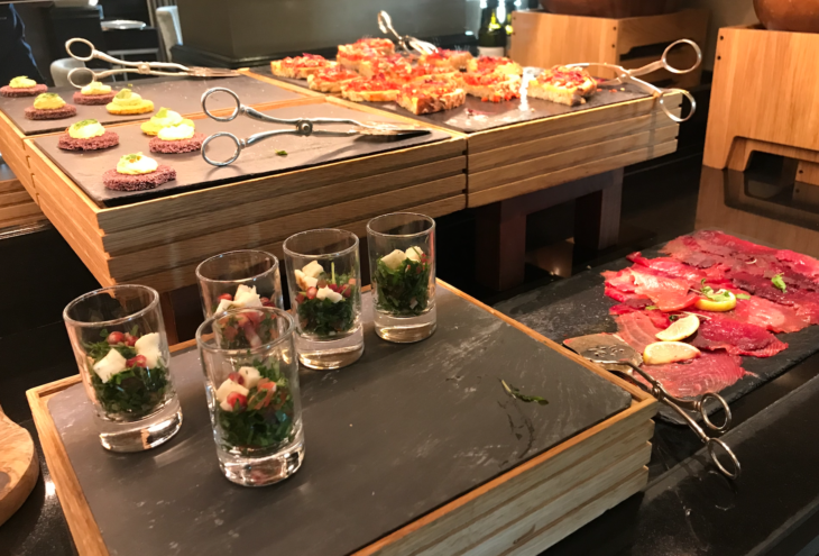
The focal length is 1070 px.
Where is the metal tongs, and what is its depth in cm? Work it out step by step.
Location: (296, 129)
Endpoints: (204, 111), (429, 129)
Span in the image = √((429 - 204)² + (129 - 111)²) = 226 px
Physical span ≈ 20.7 cm
Depth = focal length × physical span / span in the image = 1070 × 20.7 / 226 = 98.0 cm
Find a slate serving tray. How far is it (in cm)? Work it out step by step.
Location: (223, 151)
Endpoints: (65, 171), (445, 134)
Span in the image = √((445 - 65)² + (171 - 134)²) = 382 px
Physical span ≈ 33.7 cm
Depth = focal length × physical span / span in the image = 1070 × 33.7 / 382 = 94.4 cm
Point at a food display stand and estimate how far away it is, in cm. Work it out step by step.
Location: (544, 164)
Endpoints: (248, 73), (675, 147)
Span in the image = √((675 - 248)² + (147 - 73)²) = 433 px
Physical span ≈ 45.4 cm
Depth = focal length × physical span / span in the image = 1070 × 45.4 / 433 = 112.2 cm
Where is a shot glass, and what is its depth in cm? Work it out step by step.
Location: (252, 394)
Endpoints: (244, 309), (264, 484)
Span in the image = √((264 - 244)² + (484 - 309)²) = 176 px
Physical span ≈ 10.7 cm
Depth = focal length × physical span / span in the image = 1070 × 10.7 / 176 = 65.1 cm
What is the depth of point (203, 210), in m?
0.868
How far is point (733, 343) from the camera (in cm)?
97.6
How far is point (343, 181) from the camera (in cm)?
93.8
